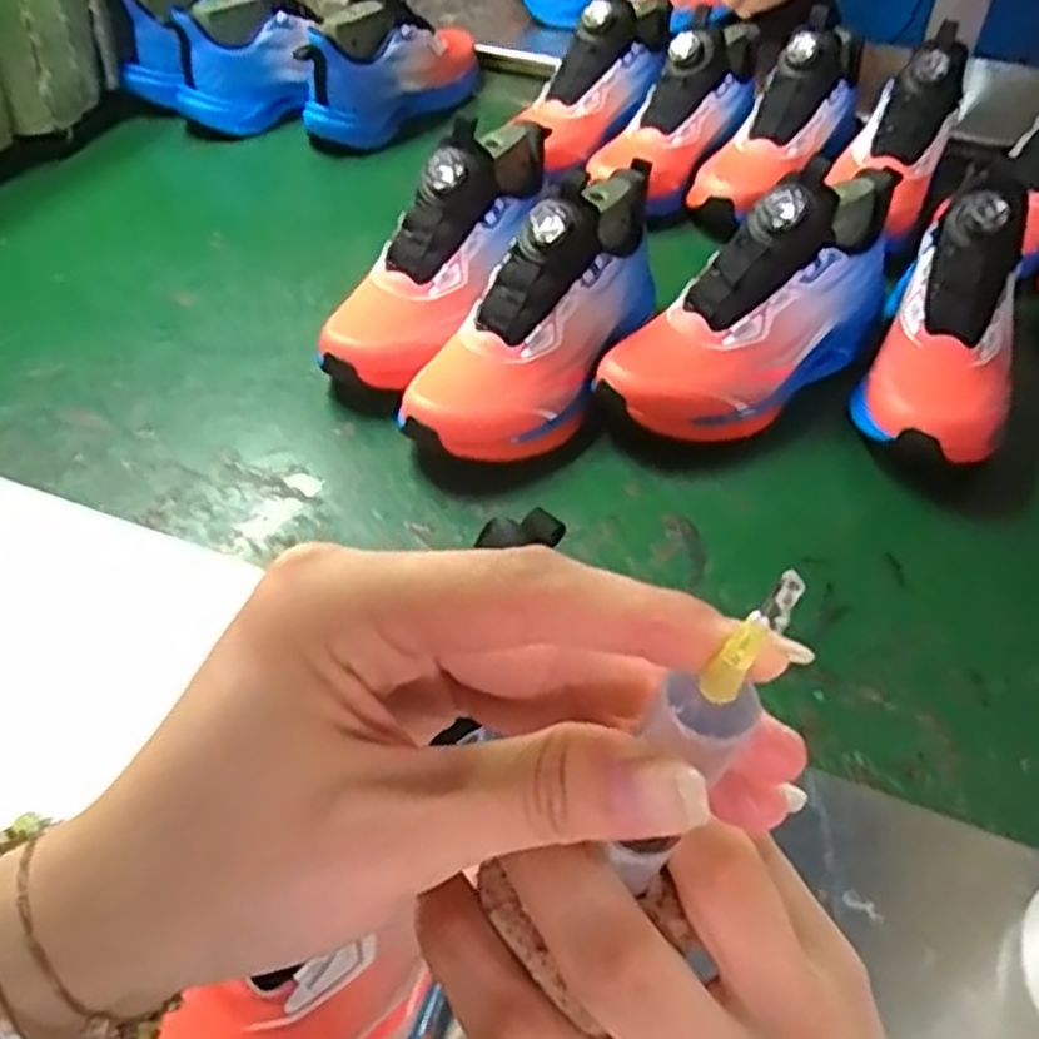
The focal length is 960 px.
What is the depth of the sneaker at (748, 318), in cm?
66.1
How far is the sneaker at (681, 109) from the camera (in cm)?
90.5
